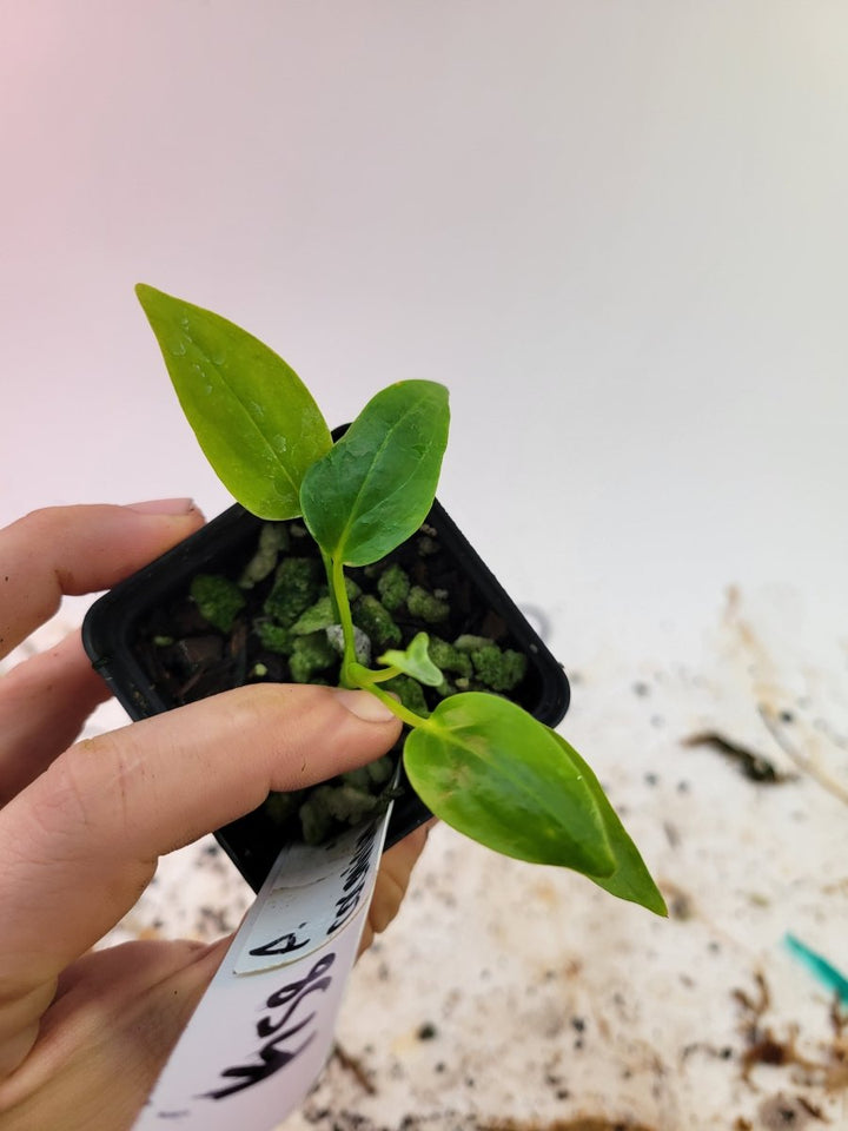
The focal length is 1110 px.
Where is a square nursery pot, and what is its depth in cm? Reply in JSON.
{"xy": [217, 657], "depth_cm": 20.8}
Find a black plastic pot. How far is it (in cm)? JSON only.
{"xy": [227, 556], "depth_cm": 20.8}
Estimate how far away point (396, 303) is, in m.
0.302
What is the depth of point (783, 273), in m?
0.307
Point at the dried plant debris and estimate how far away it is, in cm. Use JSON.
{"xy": [741, 758], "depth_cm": 27.0}
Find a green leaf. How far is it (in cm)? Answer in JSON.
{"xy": [522, 793], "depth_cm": 15.5}
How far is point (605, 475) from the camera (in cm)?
29.2
